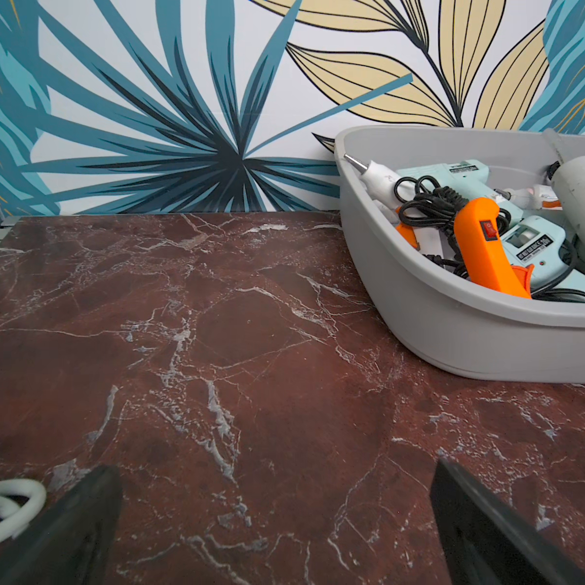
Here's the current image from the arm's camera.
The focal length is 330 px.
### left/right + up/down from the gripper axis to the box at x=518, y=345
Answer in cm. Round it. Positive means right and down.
(15, 3)

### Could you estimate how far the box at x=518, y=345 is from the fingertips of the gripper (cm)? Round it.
18

